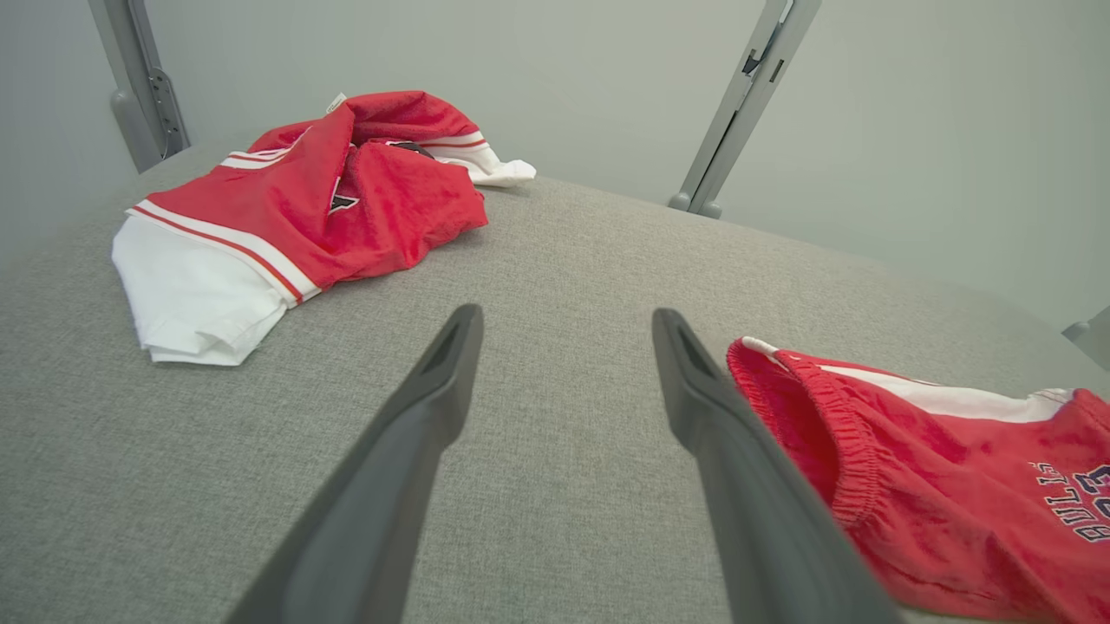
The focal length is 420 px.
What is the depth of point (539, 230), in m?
0.361
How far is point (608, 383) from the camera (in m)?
0.258
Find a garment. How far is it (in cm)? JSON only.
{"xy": [322, 209], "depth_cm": 27.2}
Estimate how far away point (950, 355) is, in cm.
37.3
